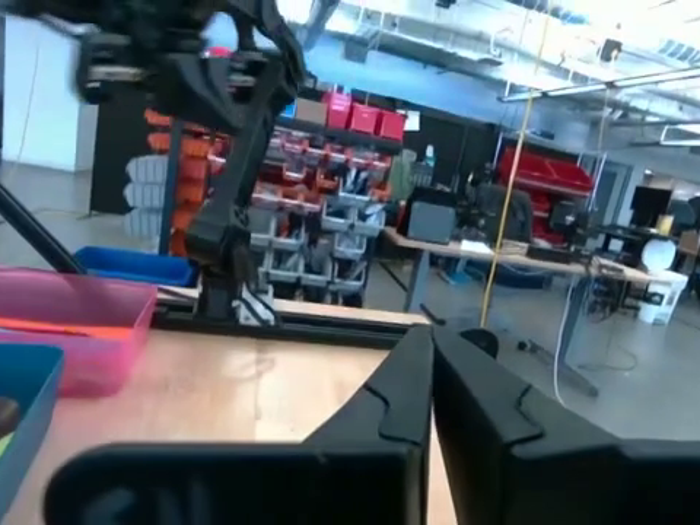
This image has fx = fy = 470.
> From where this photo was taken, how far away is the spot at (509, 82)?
504.5cm
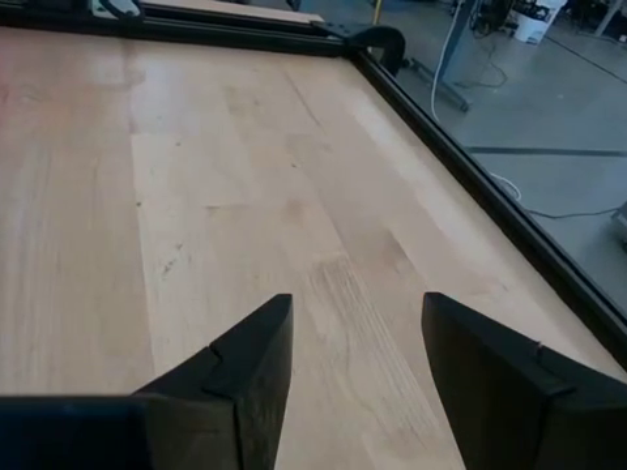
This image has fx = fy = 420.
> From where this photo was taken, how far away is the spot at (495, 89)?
331.0cm
